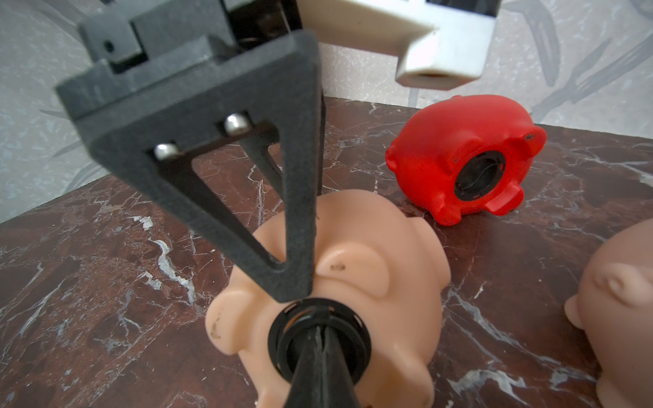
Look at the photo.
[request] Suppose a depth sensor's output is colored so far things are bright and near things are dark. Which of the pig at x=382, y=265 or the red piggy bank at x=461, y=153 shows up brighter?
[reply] the red piggy bank
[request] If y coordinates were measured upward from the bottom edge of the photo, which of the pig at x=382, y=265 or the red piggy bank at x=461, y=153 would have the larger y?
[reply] the red piggy bank
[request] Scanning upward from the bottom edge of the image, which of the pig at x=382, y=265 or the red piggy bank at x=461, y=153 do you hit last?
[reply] the red piggy bank
